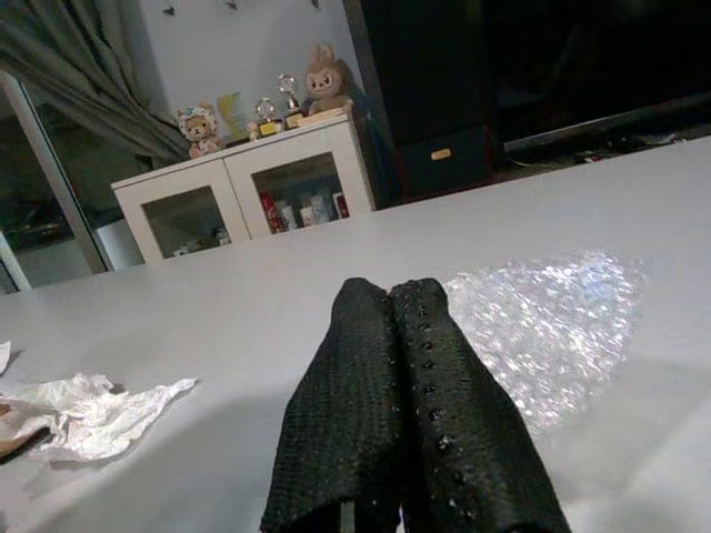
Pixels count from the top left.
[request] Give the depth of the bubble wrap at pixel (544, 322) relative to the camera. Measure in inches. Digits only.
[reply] 6.1
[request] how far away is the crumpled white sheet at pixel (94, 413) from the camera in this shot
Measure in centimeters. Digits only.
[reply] 33.8
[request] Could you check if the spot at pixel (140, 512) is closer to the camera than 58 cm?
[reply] Yes.
